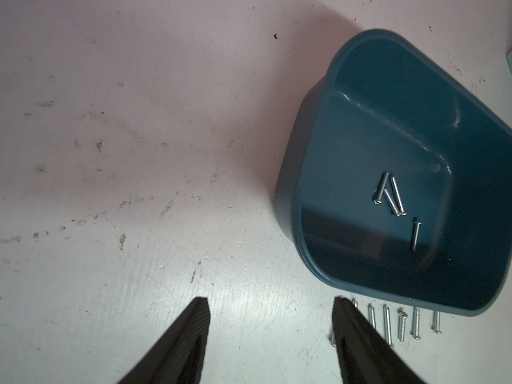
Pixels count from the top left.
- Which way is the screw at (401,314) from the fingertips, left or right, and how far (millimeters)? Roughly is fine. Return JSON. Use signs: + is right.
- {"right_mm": 154}
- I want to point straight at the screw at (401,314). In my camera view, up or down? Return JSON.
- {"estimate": "down"}
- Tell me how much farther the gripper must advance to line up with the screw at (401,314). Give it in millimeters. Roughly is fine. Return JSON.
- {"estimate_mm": 98}
